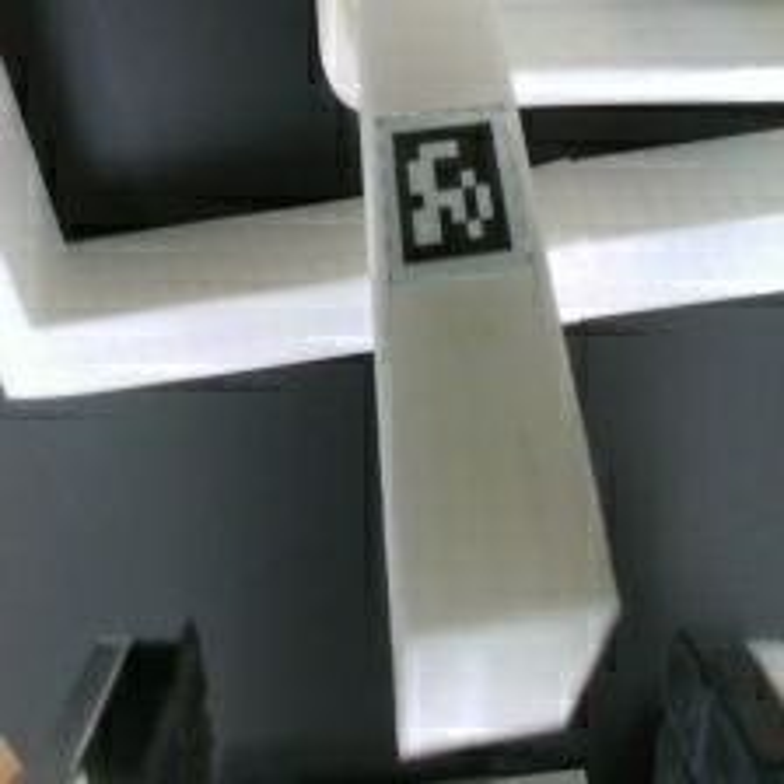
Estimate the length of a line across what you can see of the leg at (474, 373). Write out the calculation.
True size ≈ 3.2 cm
Edges: (374, 380), (570, 368)
Size in the image = √((570 - 374)² + (380 - 368)²) = 196 px
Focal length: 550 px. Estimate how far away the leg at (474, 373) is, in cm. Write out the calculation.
Depth = focal length × true size / size in the image = 550 × 3.2 / 196 = 9.0 cm
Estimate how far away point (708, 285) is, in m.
0.206
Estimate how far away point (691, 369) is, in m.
0.265
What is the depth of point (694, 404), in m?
0.275
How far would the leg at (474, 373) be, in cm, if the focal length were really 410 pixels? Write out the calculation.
Depth = focal length × true size / size in the image = 410 × 3.2 / 196 = 6.7 cm
